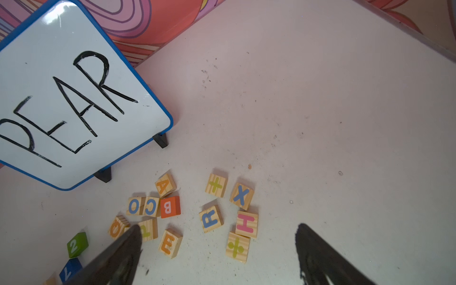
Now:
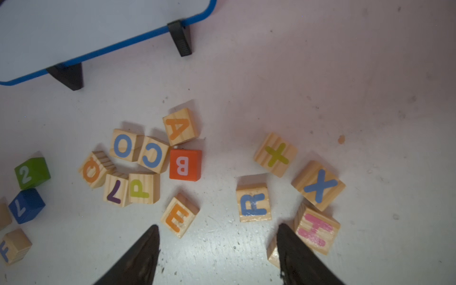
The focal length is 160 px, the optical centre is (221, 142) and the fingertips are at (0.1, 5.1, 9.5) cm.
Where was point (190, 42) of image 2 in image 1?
[166, 140]
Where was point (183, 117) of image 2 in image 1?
[165, 179]
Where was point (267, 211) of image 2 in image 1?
[217, 220]
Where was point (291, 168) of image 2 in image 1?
[227, 190]
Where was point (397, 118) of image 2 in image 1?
[272, 147]
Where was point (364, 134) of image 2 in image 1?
[259, 160]
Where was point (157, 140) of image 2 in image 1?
[152, 196]
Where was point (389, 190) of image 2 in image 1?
[282, 186]
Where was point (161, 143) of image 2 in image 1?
[155, 197]
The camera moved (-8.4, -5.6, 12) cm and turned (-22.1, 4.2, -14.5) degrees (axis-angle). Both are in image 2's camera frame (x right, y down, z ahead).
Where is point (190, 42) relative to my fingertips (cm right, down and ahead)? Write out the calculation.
Match in image 1: (166, 140)
Lens distortion: small
With the camera's turn undone = (166, 140) rotated by (22.1, -4.2, 14.5) degrees = (157, 56)
Disparity in x = 157 - 190 = -33 px
Pixels from centre = 157 - 221 = -64 px
Depth = (focal length * move right - pixels from centre * move ahead) / disparity = (160 * (-8.4) - (-64) * 12) / (-33) = (-1344 - (-768)) / (-33) = -576 / (-33) = 17.5 cm
Right of the camera ≈ -3.4 cm
Down from the camera ≈ -10.2 cm
Offset = (right, down, depth) - fingertips = (-3.4, -10.2, 17.5) - (0.1, 5.1, 9.5) = (-3.5, -15.3, 8.0) cm
Between the fingers? no
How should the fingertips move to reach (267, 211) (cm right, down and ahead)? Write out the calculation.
Match in image 1: (217, 220)
Lens distortion: small
With the camera's turn undone = (217, 220) rotated by (22.1, -4.2, 14.5) degrees = (196, 149)
Disparity in x = 196 - 267 = -71 px
Pixels from centre = 196 - 221 = -25 px
Depth = (focal length * move right - pixels from centre * move ahead) / disparity = (160 * (-8.4) - (-25) * 12) / (-71) = (-1344 - (-300)) / (-71) = -1044 / (-71) = 14.7 cm
Right of the camera ≈ 4.2 cm
Down from the camera ≈ 5.9 cm
Offset = (right, down, depth) - fingertips = (4.2, 5.9, 14.7) - (0.1, 5.1, 9.5) = (4.1, 0.8, 5.2) cm
Between the fingers? no
